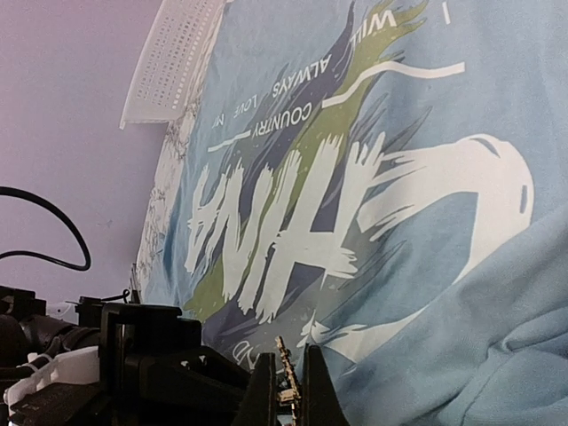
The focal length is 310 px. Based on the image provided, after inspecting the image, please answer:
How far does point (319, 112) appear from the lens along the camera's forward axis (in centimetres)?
17.4

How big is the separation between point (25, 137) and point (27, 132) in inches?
0.48

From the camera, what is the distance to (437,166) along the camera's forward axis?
0.104 meters

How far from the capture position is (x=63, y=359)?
10.4 centimetres

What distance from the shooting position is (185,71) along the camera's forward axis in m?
0.489

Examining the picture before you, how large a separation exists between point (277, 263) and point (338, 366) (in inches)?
3.06

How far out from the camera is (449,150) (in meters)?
0.100

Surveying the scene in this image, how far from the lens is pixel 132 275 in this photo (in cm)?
72.3

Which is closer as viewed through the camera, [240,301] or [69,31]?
[240,301]

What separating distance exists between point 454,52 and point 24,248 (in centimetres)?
86.7

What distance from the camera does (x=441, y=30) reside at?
0.348 feet

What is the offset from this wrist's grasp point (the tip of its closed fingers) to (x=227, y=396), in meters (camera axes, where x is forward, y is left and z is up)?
(0.023, 0.023, -0.029)

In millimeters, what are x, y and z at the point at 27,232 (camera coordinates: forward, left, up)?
(580, 616, -55)

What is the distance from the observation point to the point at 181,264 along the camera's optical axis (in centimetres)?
33.5

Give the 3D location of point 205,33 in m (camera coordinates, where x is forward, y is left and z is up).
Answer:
(0.493, 0.134, 0.328)

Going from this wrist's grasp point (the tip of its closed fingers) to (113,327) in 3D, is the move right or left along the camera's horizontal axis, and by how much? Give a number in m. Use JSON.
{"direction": "left", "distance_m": 0.082}

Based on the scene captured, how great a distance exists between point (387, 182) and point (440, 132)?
30 millimetres

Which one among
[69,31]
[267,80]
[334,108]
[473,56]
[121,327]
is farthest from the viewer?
[69,31]

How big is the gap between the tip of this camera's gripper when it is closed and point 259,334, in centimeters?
8.7

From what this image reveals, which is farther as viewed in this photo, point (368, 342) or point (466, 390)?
point (368, 342)

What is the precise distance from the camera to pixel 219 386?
119 mm

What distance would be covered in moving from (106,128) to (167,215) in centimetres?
35.7

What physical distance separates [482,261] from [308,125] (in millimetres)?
129

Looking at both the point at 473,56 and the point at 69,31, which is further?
the point at 69,31

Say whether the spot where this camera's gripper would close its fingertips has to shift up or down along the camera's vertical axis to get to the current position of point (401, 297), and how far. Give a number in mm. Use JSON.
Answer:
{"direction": "up", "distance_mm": 20}

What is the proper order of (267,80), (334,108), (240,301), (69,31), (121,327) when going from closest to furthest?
(121,327) < (334,108) < (240,301) < (267,80) < (69,31)

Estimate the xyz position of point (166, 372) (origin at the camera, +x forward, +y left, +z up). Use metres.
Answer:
(0.117, 0.050, -0.072)
